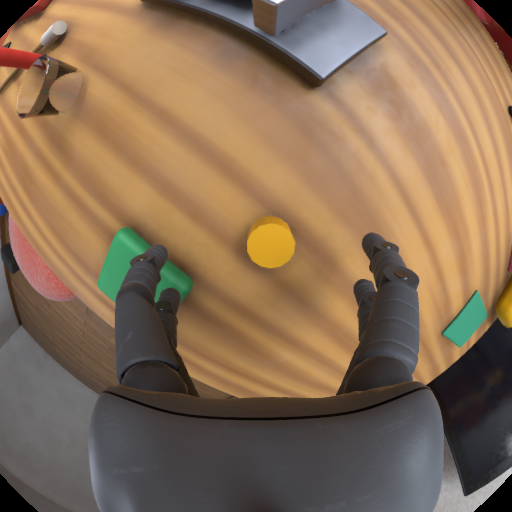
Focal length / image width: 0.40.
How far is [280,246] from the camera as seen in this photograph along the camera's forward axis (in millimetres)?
148

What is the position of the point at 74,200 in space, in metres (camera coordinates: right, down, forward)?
(-0.201, -0.061, 0.154)

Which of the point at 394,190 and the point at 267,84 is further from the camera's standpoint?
the point at 394,190

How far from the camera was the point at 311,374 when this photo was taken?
257mm

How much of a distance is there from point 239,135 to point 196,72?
0.070 meters

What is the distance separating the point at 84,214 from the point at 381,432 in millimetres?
262

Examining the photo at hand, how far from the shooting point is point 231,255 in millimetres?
177

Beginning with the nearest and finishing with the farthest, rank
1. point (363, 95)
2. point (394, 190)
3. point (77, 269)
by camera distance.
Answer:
point (363, 95), point (394, 190), point (77, 269)

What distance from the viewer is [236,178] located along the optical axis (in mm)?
149

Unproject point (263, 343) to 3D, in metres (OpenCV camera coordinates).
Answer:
(0.009, 0.104, 0.226)

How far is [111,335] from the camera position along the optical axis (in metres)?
1.433

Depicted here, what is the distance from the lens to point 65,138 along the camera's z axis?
0.403 ft

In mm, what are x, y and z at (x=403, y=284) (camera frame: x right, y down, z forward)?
(56, 11, 63)

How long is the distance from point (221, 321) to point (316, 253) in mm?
124

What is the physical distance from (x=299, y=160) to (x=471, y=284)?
0.333 meters

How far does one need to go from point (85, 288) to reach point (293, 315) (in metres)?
0.274

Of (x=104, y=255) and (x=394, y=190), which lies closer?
(x=394, y=190)

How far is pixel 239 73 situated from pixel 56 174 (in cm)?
22.6

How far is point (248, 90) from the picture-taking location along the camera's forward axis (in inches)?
4.62

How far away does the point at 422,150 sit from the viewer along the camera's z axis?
4.91 inches

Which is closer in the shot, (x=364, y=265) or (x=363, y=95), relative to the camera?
(x=363, y=95)

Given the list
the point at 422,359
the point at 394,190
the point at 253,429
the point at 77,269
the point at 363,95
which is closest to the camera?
the point at 253,429

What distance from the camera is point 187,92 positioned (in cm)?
11.7
